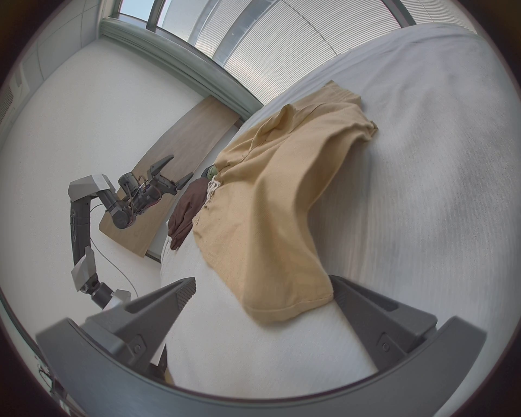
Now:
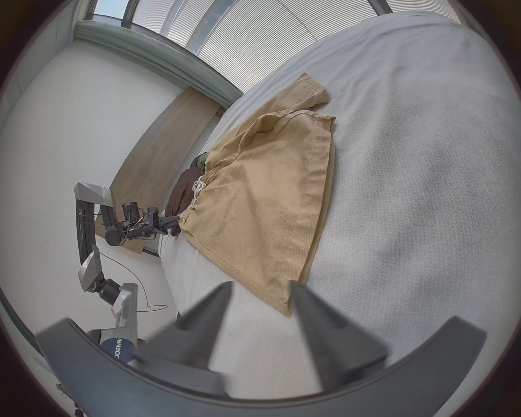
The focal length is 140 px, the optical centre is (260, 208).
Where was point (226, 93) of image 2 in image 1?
[247, 104]
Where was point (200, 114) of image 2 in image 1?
[218, 123]
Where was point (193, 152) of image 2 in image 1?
[207, 162]
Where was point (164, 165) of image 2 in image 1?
[177, 171]
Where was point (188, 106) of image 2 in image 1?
[207, 114]
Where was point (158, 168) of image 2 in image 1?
[171, 174]
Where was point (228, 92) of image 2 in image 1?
[249, 104]
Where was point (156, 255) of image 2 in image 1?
[158, 261]
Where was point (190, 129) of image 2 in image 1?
[207, 138]
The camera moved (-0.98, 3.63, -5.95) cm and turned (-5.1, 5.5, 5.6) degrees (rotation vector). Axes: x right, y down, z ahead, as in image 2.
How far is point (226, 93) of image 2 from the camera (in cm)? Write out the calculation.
Match in image 1: (247, 104)
Lens distortion: too large to triangulate
Depth by eye ≈ 106.7 cm
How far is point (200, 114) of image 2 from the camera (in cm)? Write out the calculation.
Match in image 1: (218, 123)
Lens distortion: too large to triangulate
Depth by eye ≈ 109.5 cm
